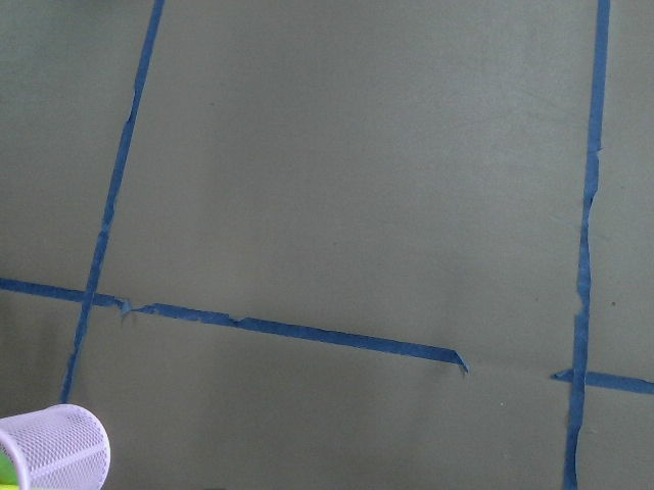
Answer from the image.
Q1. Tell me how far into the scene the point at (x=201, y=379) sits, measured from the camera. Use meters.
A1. 0.381

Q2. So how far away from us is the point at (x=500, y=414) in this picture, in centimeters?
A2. 35.1

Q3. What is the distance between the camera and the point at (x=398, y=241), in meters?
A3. 0.384

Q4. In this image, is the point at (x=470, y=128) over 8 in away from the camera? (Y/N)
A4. Y

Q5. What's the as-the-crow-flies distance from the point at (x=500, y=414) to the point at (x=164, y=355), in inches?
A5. 10.5

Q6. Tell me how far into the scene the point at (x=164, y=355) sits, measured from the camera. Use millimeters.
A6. 388

